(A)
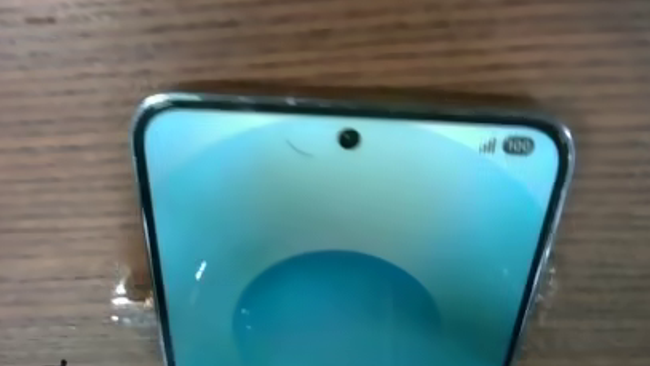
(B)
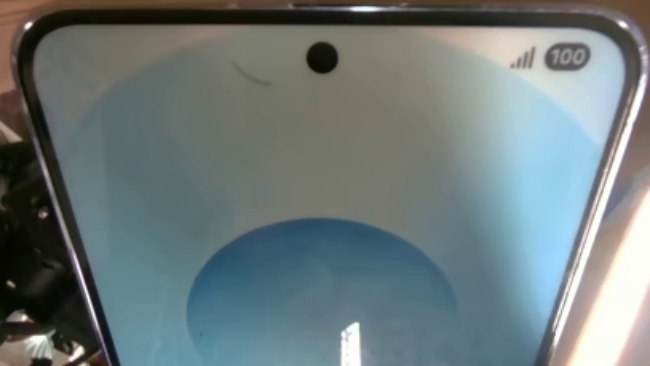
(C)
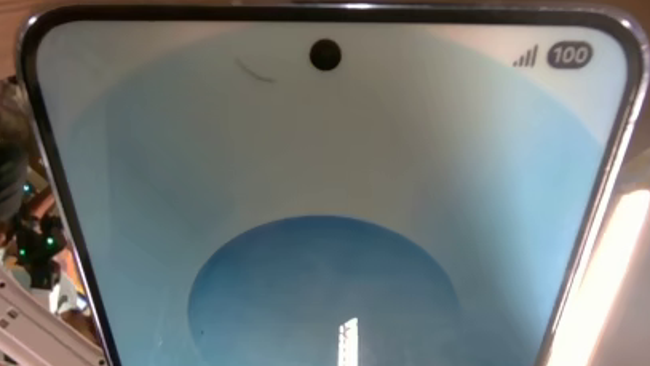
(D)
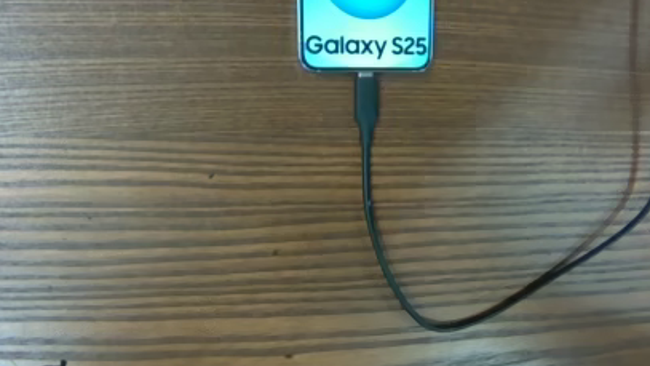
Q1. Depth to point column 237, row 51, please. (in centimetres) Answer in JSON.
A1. {"value_cm": 26.1}

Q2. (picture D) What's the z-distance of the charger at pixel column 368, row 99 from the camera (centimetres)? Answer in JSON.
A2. {"value_cm": 27.4}

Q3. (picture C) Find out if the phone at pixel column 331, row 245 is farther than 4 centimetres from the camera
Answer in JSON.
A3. {"value": true}

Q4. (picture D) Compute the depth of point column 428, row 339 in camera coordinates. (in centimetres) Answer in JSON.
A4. {"value_cm": 30.6}

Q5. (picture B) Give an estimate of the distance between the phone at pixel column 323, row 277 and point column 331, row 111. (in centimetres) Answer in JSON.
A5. {"value_cm": 2.5}

